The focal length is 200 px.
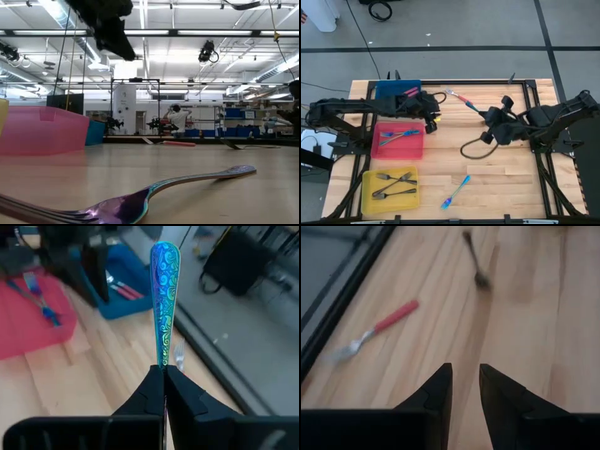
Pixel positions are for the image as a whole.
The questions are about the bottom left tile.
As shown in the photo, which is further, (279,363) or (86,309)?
(279,363)

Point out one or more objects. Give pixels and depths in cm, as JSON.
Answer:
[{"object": "blue patterned utensil handle", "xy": [163, 304], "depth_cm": 10.7}]

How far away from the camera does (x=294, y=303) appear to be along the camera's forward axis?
2760mm

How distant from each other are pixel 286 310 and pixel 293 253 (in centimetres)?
69.9

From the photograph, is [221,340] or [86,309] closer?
[86,309]

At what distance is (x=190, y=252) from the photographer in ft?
9.288

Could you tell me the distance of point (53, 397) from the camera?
1.255 feet

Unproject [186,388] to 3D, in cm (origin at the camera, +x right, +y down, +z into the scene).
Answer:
(1.4, 1.9, 7.8)

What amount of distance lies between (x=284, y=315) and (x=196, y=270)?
126.6cm

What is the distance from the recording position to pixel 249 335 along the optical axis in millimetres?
2111

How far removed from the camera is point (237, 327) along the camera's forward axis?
2.135 meters

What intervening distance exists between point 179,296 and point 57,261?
2003 millimetres

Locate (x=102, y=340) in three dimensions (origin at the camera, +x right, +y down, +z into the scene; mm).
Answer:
(-115, 5, 499)

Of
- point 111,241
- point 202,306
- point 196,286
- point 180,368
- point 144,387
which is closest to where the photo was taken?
point 144,387

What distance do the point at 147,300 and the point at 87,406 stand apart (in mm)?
314

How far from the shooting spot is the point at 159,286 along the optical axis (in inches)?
4.23

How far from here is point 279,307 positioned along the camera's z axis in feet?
8.746

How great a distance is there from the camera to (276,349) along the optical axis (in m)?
2.114
